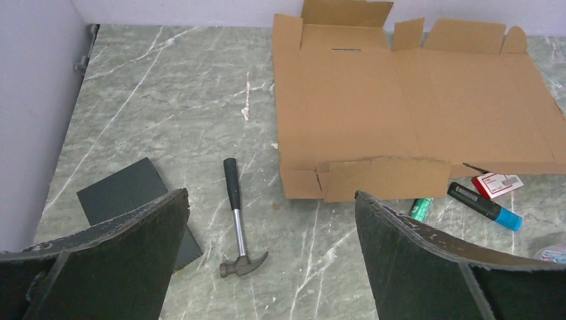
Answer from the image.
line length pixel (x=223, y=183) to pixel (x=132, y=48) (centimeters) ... 32.3
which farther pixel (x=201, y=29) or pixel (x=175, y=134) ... pixel (x=201, y=29)
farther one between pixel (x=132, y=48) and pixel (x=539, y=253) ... pixel (x=132, y=48)
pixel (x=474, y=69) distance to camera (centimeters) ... 57.2
